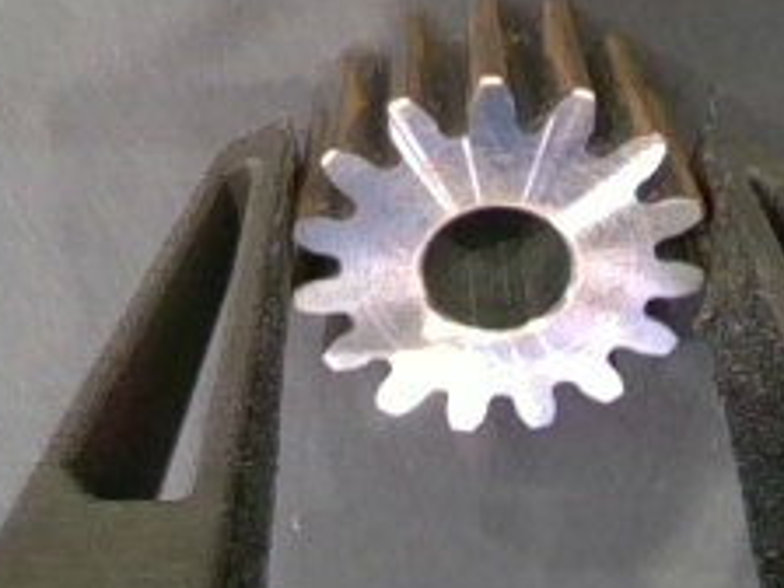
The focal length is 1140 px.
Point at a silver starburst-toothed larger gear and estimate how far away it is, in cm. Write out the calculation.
Pixel: (491, 246)
Endpoints: (408, 40), (556, 388)
Size in pixels = sqrt((556 - 408)^2 + (388 - 40)^2) = 378 px
Real size ≈ 4.2 cm
Distance = focal length * real size / size in pixels = 1140 * 4.2 / 378 = 12.7 cm
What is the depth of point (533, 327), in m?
0.123
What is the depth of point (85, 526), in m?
0.074
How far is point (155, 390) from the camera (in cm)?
9.1
